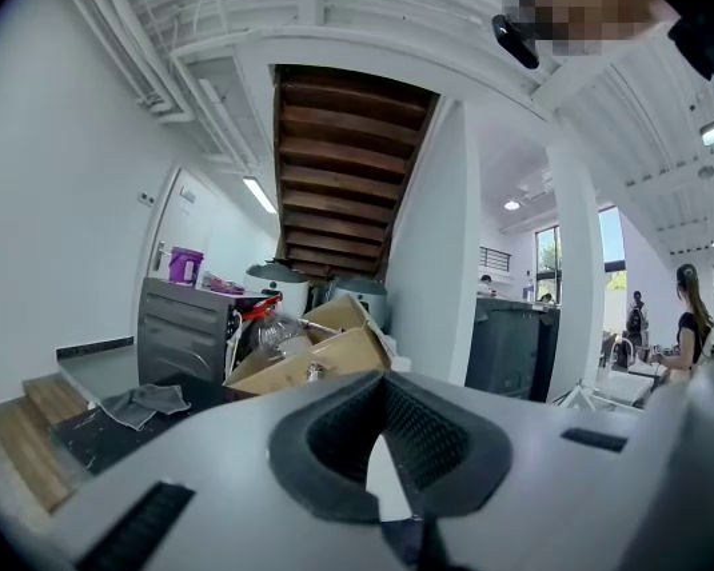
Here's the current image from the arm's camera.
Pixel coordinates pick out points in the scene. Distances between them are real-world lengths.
> From point (327, 247), how far is point (224, 170)? No need to be exact. Tell me briefly.
Close to 1.8m.
> Tell which is farther away: point (522, 216) or point (327, 247). Answer in a sentence.
Point (522, 216) is more distant.
> Seen from the camera, which is farther off, point (246, 246) or point (403, 126)? Answer in a sentence.
Point (246, 246) is deeper.
> What's the depth of point (330, 230) in this frame? No need to be exact. Answer in a sentence.
The camera is 2.2m from point (330, 230).
> Which object, point (339, 115) or point (224, 170), has more distance to the camera? Answer in a sentence.
Point (224, 170) is further away.
> Distance between point (246, 246) and point (403, 126) please
No need to be exact. Tell me briefly.
Somewhere around 3.5m.
> What's the 3D distance point (522, 216) to point (330, 230)? No need to be exact. Answer in a sentence.
I get 6.1m.
